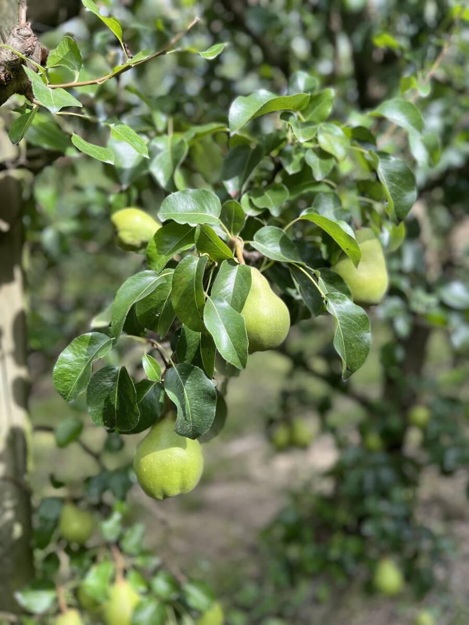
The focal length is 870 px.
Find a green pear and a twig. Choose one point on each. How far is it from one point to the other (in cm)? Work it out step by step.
Green pear: at (264, 315), depth ≈ 79.6 cm
Twig: at (128, 66), depth ≈ 77.8 cm
Gap in the image plane ≈ 25.3 cm
Depth gap = 79.6 - 77.8 = 1.8 cm
Straight-line distance = √(gap in the image plane² + depth gap²) = √(25.3² + 1.8²) = 25.4 cm
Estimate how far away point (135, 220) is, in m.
0.973
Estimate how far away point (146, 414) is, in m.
0.826
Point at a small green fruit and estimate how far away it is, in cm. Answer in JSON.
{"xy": [168, 461], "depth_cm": 81.2}
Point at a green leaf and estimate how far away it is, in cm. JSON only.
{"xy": [349, 332], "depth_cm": 78.4}
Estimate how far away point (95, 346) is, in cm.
78.6
